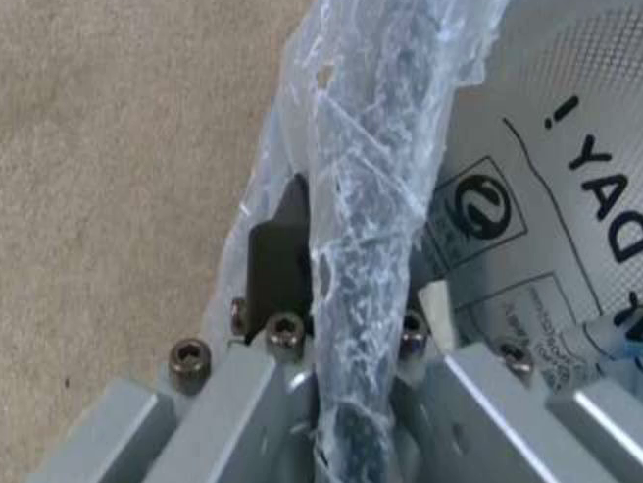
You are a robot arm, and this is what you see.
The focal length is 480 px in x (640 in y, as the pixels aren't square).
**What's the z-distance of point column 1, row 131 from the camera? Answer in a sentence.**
From where the picture was taken, point column 1, row 131 is about 0.361m away.

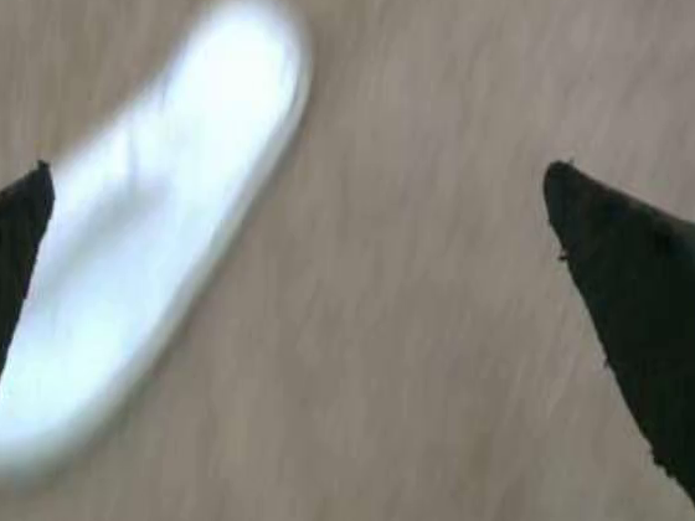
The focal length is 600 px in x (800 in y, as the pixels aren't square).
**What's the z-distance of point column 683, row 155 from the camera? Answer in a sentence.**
From where the picture was taken, point column 683, row 155 is about 0.381m away.

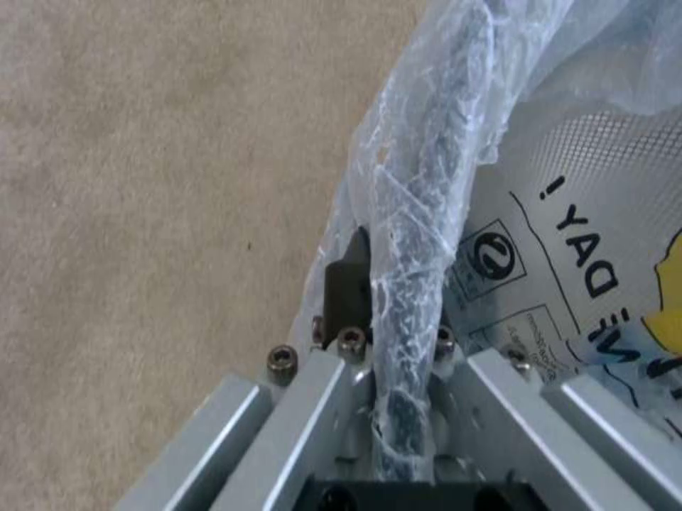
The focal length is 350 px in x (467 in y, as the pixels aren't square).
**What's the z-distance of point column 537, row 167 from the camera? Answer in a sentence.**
From where the picture was taken, point column 537, row 167 is about 0.214m away.

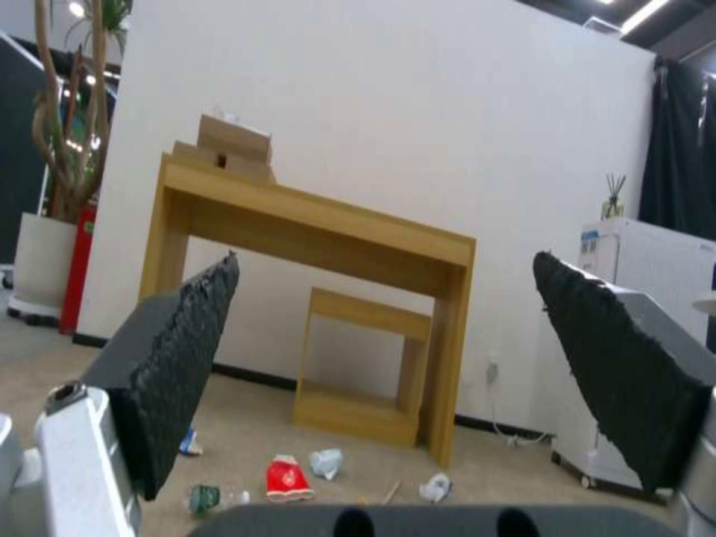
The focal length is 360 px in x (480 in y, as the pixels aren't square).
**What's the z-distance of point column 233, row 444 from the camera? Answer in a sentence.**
From where the picture was taken, point column 233, row 444 is about 1.303m away.

